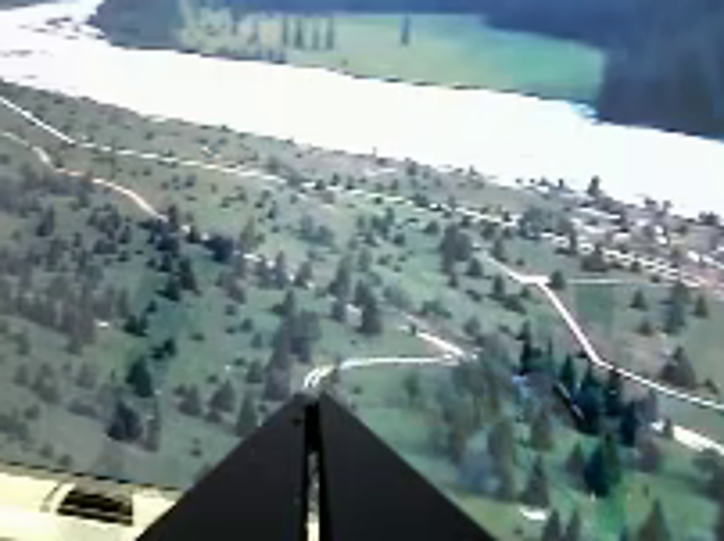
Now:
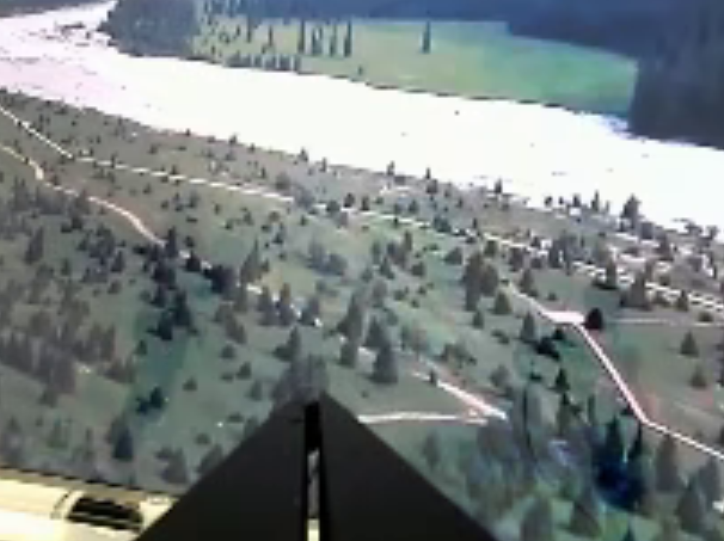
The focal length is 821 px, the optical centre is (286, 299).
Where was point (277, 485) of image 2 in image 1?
on the gripper
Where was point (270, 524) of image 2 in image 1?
on the gripper
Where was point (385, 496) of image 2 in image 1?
on the gripper
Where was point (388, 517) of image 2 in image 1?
on the gripper
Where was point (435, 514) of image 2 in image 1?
on the gripper
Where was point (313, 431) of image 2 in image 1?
on the gripper
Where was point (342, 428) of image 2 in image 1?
on the gripper
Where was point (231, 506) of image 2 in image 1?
on the gripper
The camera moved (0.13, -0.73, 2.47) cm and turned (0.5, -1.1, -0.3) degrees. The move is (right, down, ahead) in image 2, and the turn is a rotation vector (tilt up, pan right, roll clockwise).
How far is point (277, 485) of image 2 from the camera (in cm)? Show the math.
In image 1: it moves with the camera, so can't triangulate
Depth ≈ 12.1 cm
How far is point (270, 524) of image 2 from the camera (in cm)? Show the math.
In image 1: it moves with the camera, so can't triangulate
Depth ≈ 10.9 cm
